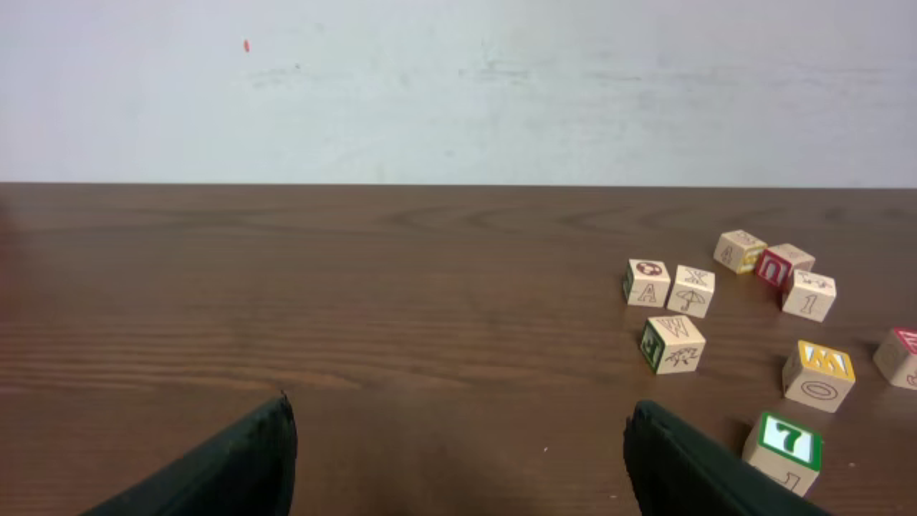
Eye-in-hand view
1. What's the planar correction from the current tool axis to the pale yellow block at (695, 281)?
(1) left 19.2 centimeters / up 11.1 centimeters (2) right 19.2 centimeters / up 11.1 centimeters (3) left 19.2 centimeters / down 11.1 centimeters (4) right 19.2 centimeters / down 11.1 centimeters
(4) right 19.2 centimeters / down 11.1 centimeters
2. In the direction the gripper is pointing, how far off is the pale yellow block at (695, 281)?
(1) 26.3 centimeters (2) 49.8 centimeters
(1) 26.3 centimeters
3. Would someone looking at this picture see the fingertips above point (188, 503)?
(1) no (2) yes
(2) yes
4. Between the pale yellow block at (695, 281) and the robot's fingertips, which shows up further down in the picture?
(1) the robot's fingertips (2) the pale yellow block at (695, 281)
(1) the robot's fingertips
